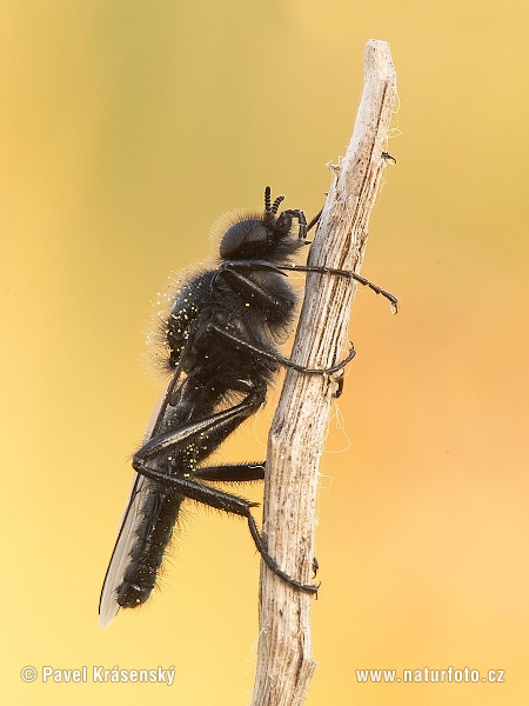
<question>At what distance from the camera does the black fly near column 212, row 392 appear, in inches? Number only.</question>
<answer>1.3</answer>
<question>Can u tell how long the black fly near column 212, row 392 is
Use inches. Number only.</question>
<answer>0.5</answer>
